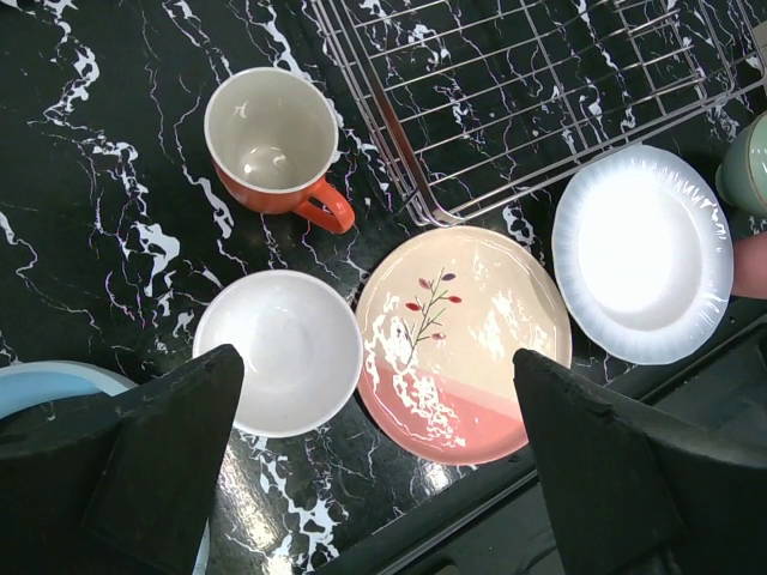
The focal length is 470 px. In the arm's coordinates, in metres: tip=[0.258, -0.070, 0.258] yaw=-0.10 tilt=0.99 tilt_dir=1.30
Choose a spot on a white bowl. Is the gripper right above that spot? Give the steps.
White bowl: at (291, 328)
Going straight down, the gripper lands at: (306, 345)
Offset right in the image ≈ -0.012 m
Offset up in the image ≈ 0.013 m
Image right, in the arm's axes = (cos(yaw), sin(yaw)) = (cos(-0.10), sin(-0.10)) = (0.995, -0.100)
Image up, in the arm's axes = (-sin(yaw), cos(yaw)) = (0.100, 0.995)
Move = offset right × image right + offset up × image up = -0.012 × (0.995, -0.100) + 0.013 × (0.100, 0.995) = (-0.011, 0.014) m
New position = tip + move = (0.258, -0.070) + (-0.011, 0.014) = (0.247, -0.056) m
Length of the move = √((-0.011)² + 0.014²) = 0.018 m
Lined up (within 0.02 m)? 0.018 < 0.02, so yes
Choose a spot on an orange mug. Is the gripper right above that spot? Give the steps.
Orange mug: at (270, 122)
Going straight down, the gripper lands at: (306, 345)
Offset right in the image ≈ -0.036 m
Offset up in the image ≈ 0.163 m
Image right, in the arm's axes = (cos(yaw), sin(yaw)) = (cos(-0.10), sin(-0.10)) = (0.995, -0.100)
Image up, in the arm's axes = (-sin(yaw), cos(yaw)) = (0.100, 0.995)
Move = offset right × image right + offset up × image up = -0.036 × (0.995, -0.100) + 0.163 × (0.100, 0.995) = (-0.020, 0.166) m
New position = tip + move = (0.258, -0.070) + (-0.020, 0.166) = (0.238, 0.096) m
Length of the move = √((-0.020)² + 0.166²) = 0.167 m
Lined up (within 0.02 m)? 0.167 ≥ 0.02, so no
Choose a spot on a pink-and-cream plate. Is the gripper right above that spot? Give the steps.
Pink-and-cream plate: at (459, 298)
Going straight down, the gripper lands at: (306, 345)
Offset right in the image ≈ 0.135 m
Offset up in the image ≈ 0.043 m
Image right, in the arm's axes = (cos(yaw), sin(yaw)) = (cos(-0.10), sin(-0.10)) = (0.995, -0.100)
Image up, in the arm's axes = (-sin(yaw), cos(yaw)) = (0.100, 0.995)
Move = offset right × image right + offset up × image up = 0.135 × (0.995, -0.100) + 0.043 × (0.100, 0.995) = (0.139, 0.029) m
New position = tip + move = (0.258, -0.070) + (0.139, 0.029) = (0.397, -0.041) m
Length of the move = √(0.139² + 0.029²) = 0.142 m
Lined up (within 0.02 m)? 0.142 ≥ 0.02, so no
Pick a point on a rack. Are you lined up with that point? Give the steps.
Rack: at (488, 98)
Going straight down, the gripper lands at: (306, 345)
Offset right in the image ≈ 0.167 m
Offset up in the image ≈ 0.240 m
Image right, in the arm's axes = (cos(yaw), sin(yaw)) = (cos(-0.10), sin(-0.10)) = (0.995, -0.100)
Image up, in the arm's axes = (-sin(yaw), cos(yaw)) = (0.100, 0.995)
Move = offset right × image right + offset up × image up = 0.167 × (0.995, -0.100) + 0.240 × (0.100, 0.995) = (0.190, 0.222) m
New position = tip + move = (0.258, -0.070) + (0.190, 0.222) = (0.448, 0.152) m
Length of the move = √(0.190² + 0.222²) = 0.292 m
Lined up (within 0.02 m)? 0.292 ≥ 0.02, so no
